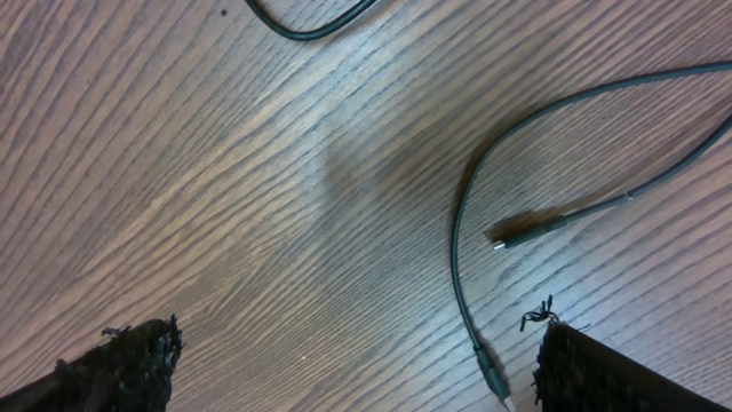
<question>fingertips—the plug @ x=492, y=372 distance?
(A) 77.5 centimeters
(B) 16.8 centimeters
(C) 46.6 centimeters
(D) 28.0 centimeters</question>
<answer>B</answer>
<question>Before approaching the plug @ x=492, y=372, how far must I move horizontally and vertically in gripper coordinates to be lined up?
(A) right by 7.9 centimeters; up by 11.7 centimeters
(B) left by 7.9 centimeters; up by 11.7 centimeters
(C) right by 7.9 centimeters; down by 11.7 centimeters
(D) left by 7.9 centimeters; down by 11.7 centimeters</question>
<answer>C</answer>
